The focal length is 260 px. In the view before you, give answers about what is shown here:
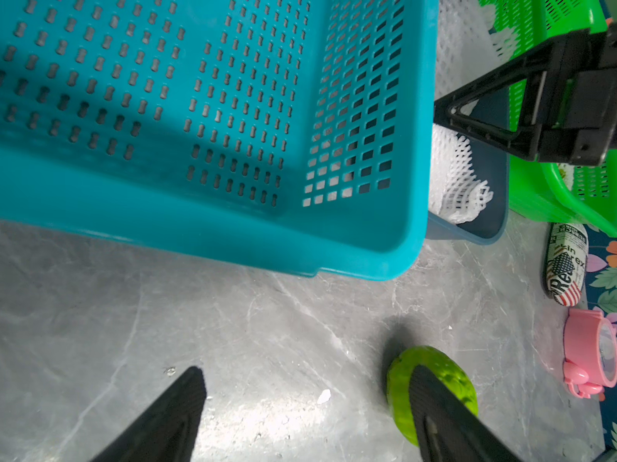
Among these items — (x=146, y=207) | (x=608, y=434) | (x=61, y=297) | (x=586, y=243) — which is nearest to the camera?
(x=146, y=207)

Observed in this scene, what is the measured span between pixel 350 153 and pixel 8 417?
0.229 meters

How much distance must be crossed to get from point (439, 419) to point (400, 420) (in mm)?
172

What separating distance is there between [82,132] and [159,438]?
0.165 metres

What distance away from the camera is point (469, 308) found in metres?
0.324

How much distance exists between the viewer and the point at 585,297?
0.522 meters

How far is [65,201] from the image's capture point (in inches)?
2.79

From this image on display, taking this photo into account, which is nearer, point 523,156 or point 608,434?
point 523,156

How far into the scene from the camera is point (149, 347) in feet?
0.528

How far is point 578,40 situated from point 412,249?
6.06 inches

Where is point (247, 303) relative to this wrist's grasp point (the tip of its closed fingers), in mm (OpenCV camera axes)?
(-47, -1, 97)

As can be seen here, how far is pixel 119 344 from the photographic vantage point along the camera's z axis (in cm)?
15.4

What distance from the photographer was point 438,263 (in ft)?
0.994

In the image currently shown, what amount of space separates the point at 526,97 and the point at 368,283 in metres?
0.175

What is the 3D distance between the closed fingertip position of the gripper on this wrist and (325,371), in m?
0.135

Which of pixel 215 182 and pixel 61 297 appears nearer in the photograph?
pixel 61 297

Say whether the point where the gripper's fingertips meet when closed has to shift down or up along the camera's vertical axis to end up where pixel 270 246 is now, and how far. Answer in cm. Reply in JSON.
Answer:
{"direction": "up", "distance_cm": 4.5}

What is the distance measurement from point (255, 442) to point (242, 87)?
0.810 ft

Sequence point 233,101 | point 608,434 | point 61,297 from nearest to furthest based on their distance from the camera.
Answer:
point 61,297 < point 233,101 < point 608,434

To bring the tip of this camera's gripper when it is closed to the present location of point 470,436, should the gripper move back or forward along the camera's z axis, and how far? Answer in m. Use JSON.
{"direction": "back", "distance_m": 0.034}

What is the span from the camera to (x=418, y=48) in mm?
150

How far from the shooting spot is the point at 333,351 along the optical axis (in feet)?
0.728

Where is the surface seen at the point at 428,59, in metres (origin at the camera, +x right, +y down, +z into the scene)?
(0.070, -0.093, 0.150)

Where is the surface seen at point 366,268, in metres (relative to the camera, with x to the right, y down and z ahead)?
(0.027, 0.016, 0.117)

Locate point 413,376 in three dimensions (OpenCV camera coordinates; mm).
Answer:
(37, 48, 90)

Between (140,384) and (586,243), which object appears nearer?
(140,384)

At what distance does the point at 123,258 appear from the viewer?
16.0 centimetres
